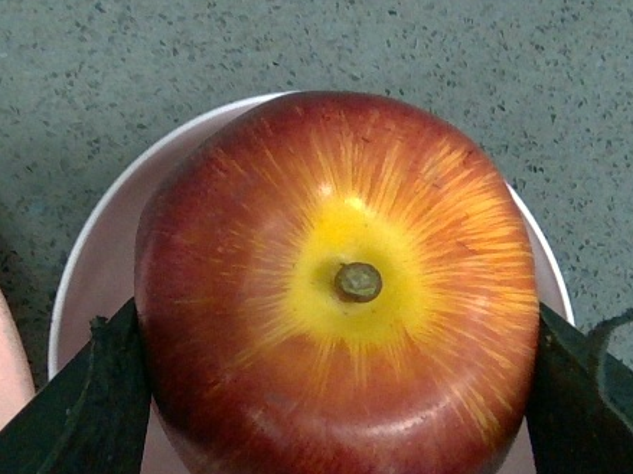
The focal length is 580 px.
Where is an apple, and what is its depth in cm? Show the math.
Pixel: (338, 300)
Endpoints: (146, 347), (534, 279)
Apparent span = √((534 − 146)² + (347 − 279)²) = 394 px
Physical span ≈ 6.0 cm
Distance from the camera = focal length × physical span ÷ apparent span = 580 × 6.0 ÷ 394 = 8.8 cm
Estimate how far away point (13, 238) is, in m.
0.160
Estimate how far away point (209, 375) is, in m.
0.082
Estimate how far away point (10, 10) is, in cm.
18.1
